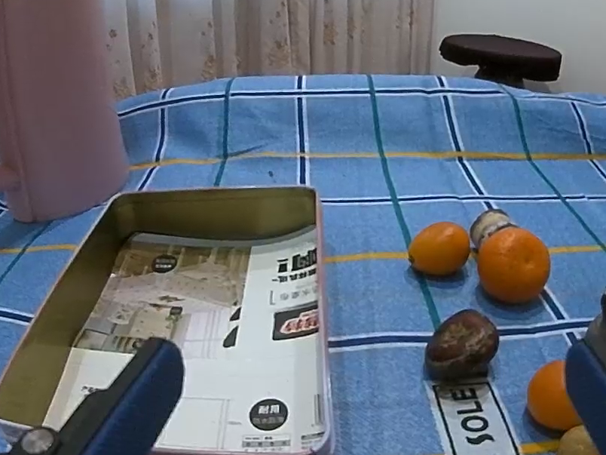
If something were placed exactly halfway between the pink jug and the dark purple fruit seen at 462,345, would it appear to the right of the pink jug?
yes

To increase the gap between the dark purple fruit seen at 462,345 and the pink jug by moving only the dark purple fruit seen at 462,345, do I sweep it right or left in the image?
right

